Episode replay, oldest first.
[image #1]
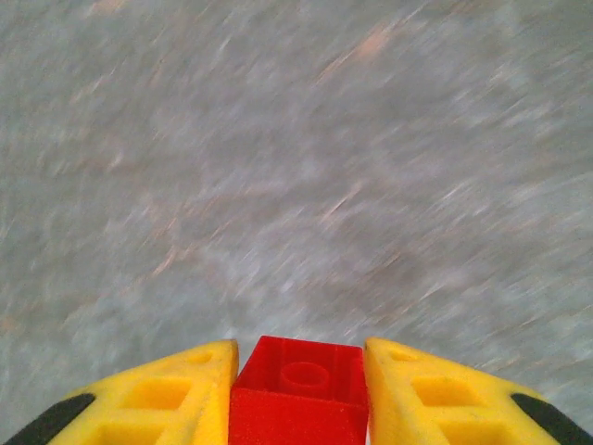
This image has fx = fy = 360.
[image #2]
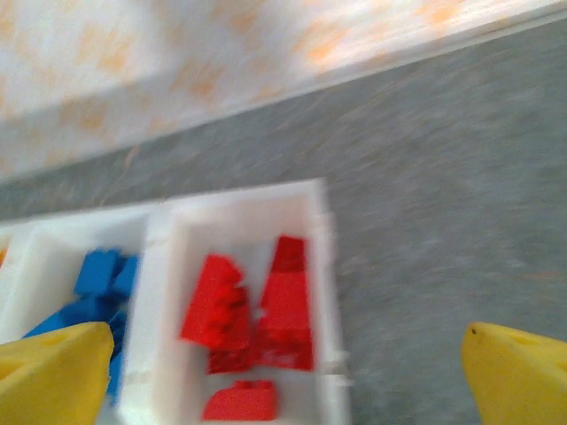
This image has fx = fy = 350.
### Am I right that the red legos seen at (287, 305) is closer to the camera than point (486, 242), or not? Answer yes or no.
yes

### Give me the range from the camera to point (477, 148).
32.6 centimetres

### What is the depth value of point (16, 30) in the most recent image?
31.6 centimetres

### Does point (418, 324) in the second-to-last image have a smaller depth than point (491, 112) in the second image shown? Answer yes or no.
yes

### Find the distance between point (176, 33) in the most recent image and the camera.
34.7 centimetres

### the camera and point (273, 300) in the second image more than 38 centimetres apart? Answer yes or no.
no

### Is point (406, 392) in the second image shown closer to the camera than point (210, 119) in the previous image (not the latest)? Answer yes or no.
no

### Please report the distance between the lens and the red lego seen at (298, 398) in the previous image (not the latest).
8.4 centimetres

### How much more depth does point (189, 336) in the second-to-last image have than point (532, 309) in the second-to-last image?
3.7 centimetres

